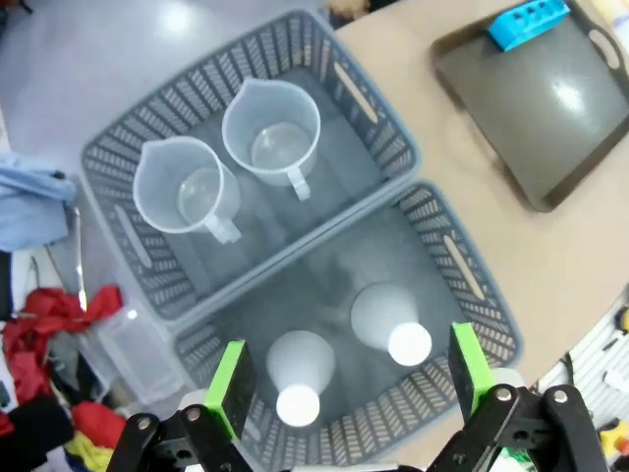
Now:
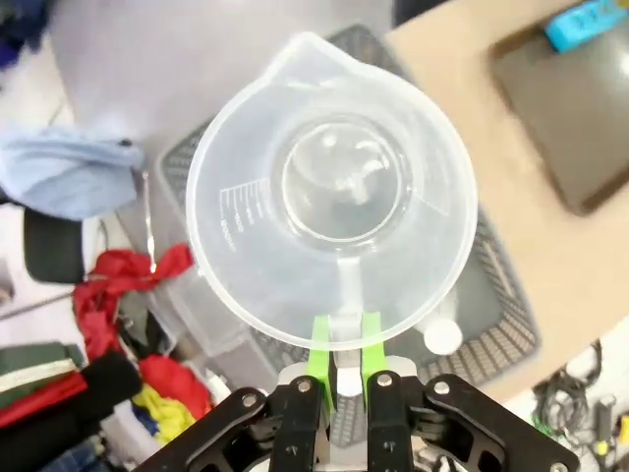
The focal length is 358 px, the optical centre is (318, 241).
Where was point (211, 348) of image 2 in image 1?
[145, 394]
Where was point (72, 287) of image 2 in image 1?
[2, 325]
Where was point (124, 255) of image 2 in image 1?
[55, 293]
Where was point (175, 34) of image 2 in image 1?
[117, 64]
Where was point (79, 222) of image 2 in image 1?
[8, 254]
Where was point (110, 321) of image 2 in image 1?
[40, 362]
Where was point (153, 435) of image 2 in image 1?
out of view
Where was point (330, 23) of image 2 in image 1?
hidden
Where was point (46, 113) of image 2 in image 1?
out of view
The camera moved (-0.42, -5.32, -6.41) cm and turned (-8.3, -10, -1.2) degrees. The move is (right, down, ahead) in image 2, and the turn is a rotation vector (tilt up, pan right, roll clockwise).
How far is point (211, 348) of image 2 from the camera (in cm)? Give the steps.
Same point in image 1: (145, 394)
Lens distortion: too large to triangulate
Depth ≈ 153.3 cm
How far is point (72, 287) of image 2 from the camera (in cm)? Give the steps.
Same point in image 1: (2, 325)
Lens distortion: too large to triangulate
Depth ≈ 159.9 cm
